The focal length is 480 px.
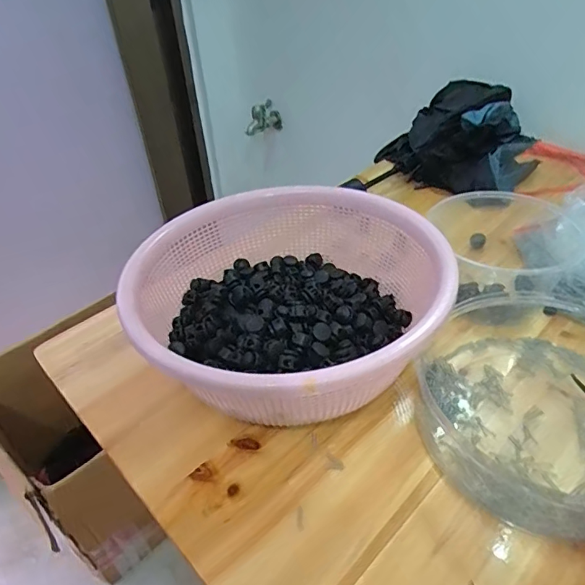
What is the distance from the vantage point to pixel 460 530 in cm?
32.2

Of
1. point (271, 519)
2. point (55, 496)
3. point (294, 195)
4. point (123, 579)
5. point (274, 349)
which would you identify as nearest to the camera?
point (271, 519)

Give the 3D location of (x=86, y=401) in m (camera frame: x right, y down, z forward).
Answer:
(-0.191, 0.100, 0.439)

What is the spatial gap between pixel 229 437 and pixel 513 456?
222mm

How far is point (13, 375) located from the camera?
45.83 inches

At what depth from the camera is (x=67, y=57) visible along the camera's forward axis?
330 mm

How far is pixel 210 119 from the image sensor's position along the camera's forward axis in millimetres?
1830

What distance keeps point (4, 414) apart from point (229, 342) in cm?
108.3

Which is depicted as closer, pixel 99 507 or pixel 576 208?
pixel 576 208

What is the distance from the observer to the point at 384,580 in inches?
11.95

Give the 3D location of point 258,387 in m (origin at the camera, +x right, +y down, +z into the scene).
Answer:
(-0.022, 0.062, 0.310)

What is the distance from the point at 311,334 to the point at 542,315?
0.249m

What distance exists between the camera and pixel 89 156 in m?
0.607

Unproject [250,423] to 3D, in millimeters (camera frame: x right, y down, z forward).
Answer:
(-35, 111, 403)

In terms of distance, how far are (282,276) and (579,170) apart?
0.536m

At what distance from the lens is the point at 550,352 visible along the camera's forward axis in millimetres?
435

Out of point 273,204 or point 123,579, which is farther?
point 123,579

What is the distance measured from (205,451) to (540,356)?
308 millimetres

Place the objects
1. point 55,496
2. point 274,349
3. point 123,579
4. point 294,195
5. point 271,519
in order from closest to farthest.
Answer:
point 271,519 → point 274,349 → point 294,195 → point 55,496 → point 123,579

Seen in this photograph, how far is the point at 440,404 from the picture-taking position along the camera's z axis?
0.401 m

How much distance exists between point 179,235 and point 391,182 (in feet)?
1.248

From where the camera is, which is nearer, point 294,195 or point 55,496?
point 294,195

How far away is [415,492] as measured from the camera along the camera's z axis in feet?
1.141
